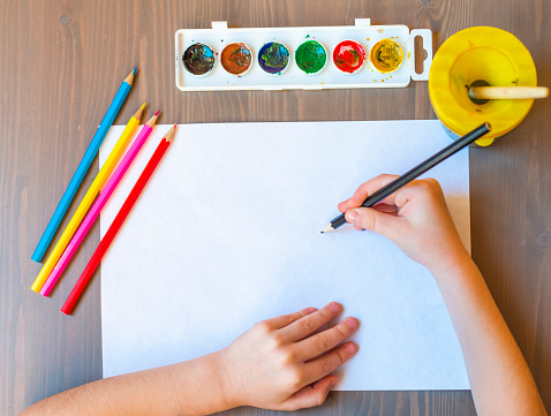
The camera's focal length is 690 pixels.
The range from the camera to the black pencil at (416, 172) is 49 cm.
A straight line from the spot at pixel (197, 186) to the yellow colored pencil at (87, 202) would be 9 cm long.
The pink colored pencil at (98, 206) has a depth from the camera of 56 cm.
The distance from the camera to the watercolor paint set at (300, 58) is 56 cm.
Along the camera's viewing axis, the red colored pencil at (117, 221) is 56 cm out.
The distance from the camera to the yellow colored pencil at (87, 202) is 56 cm.
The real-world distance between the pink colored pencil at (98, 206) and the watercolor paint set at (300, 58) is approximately 20 cm.
